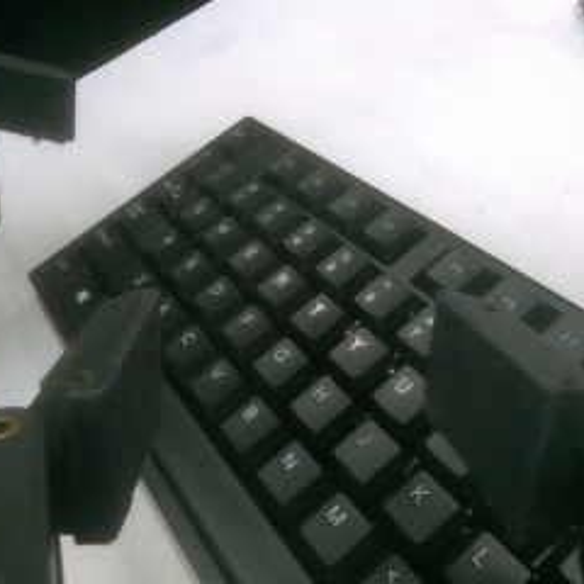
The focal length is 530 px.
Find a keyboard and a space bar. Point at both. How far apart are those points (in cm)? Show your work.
Keyboard: at (315, 490), depth ≈ 13.8 cm
Space bar: at (254, 558), depth ≈ 13.3 cm
Offset in the image plane ≈ 2.2 cm
Depth offset = 13.8 - 13.3 = 0.5 cm
Total distance = √(offset in the image plane² + depth offset²) = √(2.2² + 0.5²) = 2.3 cm
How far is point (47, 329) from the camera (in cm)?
23.0
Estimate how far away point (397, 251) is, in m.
0.179
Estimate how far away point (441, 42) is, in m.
0.285
